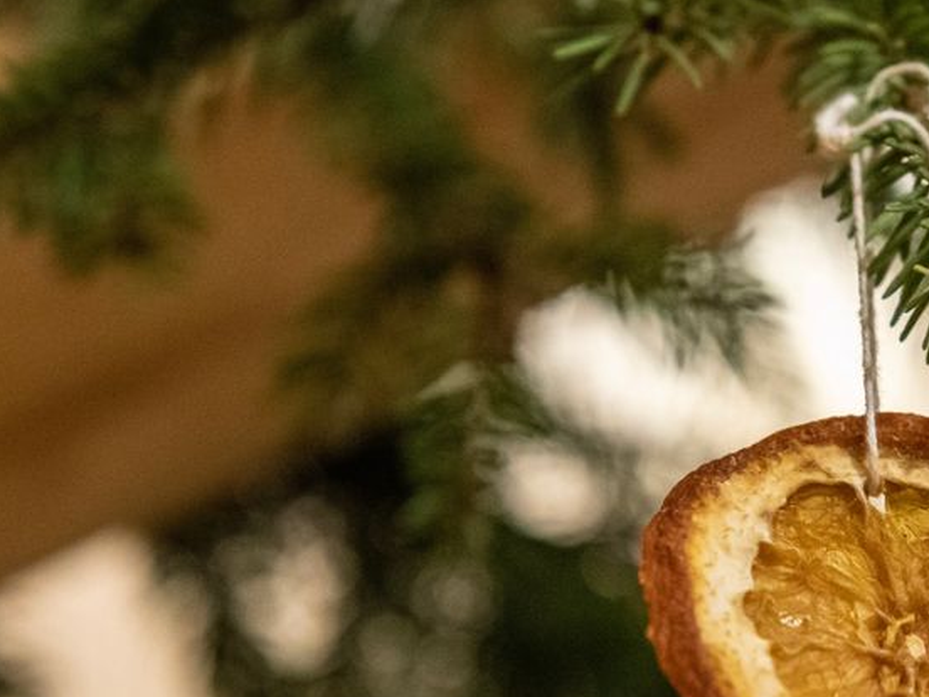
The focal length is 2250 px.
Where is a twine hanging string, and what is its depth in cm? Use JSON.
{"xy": [847, 138], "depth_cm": 28.6}
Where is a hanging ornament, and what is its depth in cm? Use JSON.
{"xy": [887, 615], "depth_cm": 27.3}
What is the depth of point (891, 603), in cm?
27.4
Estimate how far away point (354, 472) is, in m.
0.587
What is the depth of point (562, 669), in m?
0.541
